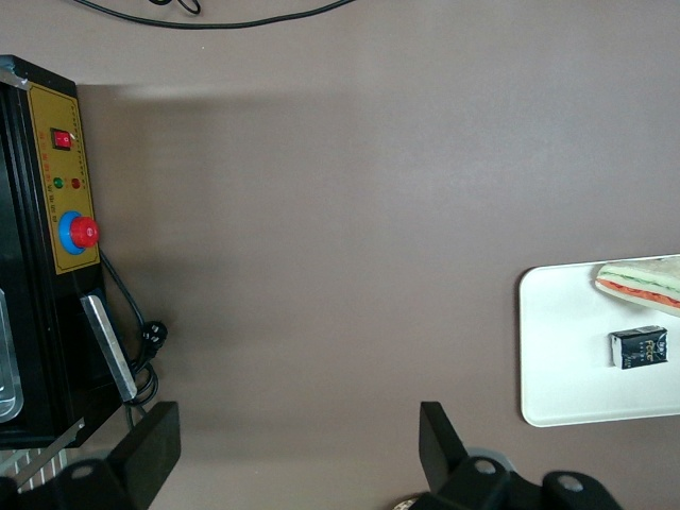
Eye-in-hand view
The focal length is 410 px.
[request] depth of the surface at 424,163
[reply] 58.0 cm.
[request] Estimate the camera's range to the surface at 485,475.
[reply] 9.1 cm.
[request] How long would a straight line from the surface at 662,40 to the surface at 496,376 be?
[reply] 52.9 cm.
[request] If I'm looking through this camera, how far away is the surface at 17,407?
[reply] 44.7 cm.
[request] Estimate how far from the lens the surface at 571,118 is.
[reply] 57.9 cm.
